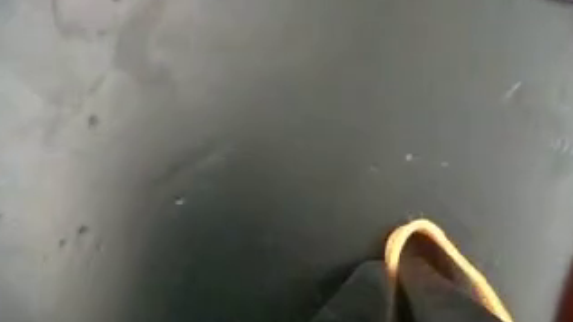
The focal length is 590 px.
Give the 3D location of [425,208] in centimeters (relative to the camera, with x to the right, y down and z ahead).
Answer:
(2.7, 0.9, 11.0)

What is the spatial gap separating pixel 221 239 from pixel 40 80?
0.040m

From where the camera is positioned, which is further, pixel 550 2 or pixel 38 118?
pixel 550 2

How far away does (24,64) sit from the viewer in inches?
3.84

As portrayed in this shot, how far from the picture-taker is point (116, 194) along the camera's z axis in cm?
9.9

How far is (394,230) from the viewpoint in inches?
4.27

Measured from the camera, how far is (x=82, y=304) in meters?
0.097

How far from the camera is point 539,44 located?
117mm

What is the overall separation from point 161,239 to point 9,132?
3.0 centimetres

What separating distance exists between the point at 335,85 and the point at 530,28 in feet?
0.142

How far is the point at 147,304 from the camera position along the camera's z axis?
0.099 metres

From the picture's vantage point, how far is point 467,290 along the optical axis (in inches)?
4.29

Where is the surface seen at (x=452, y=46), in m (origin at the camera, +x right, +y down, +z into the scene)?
(0.032, -0.022, 0.113)

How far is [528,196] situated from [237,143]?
5.9 centimetres

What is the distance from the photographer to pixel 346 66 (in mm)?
108
